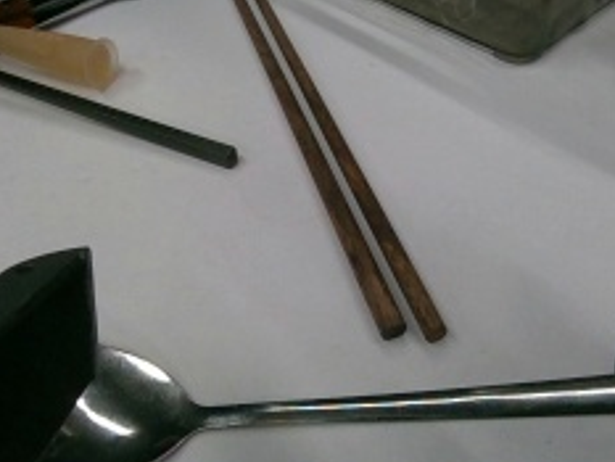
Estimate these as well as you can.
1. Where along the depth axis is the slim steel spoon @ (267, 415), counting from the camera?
0.140 m, roughly.
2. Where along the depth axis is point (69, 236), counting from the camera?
0.188 m, roughly.
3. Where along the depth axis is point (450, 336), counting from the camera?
0.149 m, roughly.
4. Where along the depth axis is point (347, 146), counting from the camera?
0.195 m, roughly.
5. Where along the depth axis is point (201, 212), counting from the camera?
0.188 m, roughly.
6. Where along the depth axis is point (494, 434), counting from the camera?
0.132 m, roughly.
